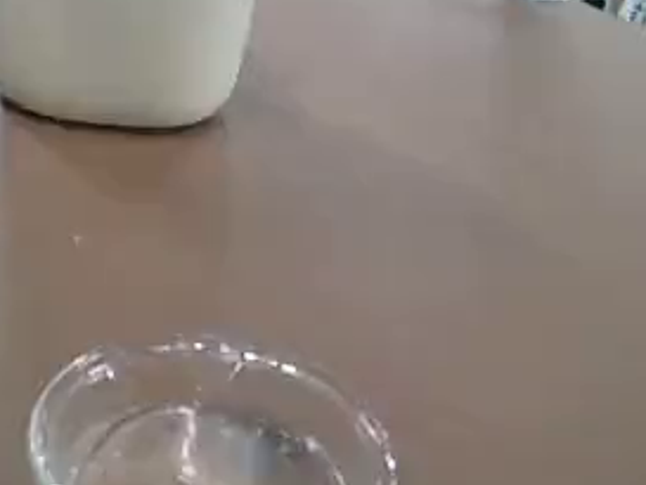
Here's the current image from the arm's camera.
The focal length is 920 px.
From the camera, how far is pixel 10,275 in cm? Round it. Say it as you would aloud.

Thirty centimetres

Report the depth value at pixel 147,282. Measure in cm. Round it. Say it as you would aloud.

Thirty-two centimetres

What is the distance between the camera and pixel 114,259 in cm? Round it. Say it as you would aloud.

Thirty-three centimetres

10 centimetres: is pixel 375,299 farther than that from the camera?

Yes

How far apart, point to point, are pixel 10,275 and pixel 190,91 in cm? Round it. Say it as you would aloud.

Fifteen centimetres

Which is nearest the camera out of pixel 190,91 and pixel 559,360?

Pixel 559,360

